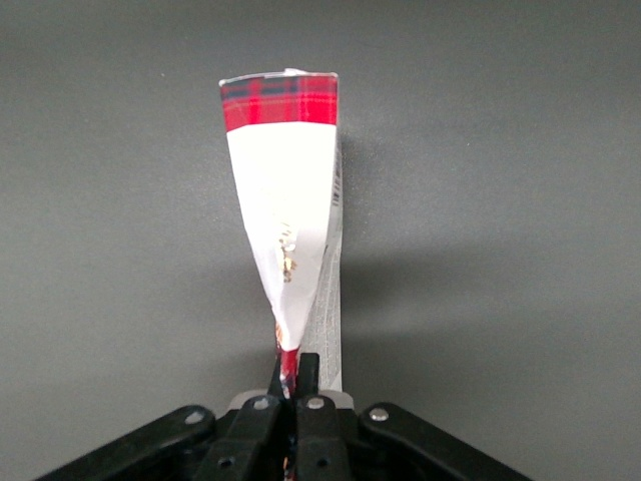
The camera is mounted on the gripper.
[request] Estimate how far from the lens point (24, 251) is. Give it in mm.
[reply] About 243 millimetres.
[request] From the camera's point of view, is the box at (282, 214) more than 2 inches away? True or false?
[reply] True
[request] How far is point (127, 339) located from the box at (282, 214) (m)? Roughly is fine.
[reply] Estimated: 0.18 metres.
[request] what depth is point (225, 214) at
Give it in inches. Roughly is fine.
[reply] 9 inches, roughly.
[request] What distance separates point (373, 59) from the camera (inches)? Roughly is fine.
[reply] 9 inches, roughly.
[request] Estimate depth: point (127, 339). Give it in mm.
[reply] It's about 244 millimetres away.
